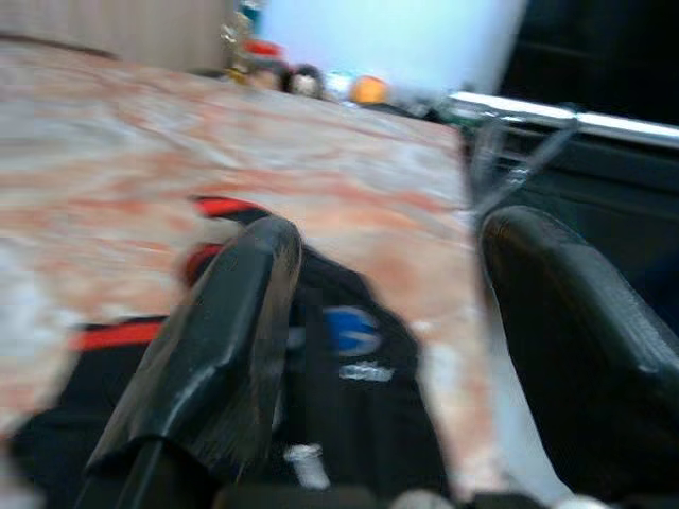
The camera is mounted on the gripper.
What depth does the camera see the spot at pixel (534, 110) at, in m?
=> About 0.509 metres.
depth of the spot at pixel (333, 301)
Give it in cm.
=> About 28.4 centimetres.
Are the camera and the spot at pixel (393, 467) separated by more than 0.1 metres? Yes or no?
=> Yes.
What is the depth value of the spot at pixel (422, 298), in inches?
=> About 12.5 inches.
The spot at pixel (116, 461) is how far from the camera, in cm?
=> About 5.6 centimetres.
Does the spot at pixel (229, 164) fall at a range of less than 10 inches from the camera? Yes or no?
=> No.
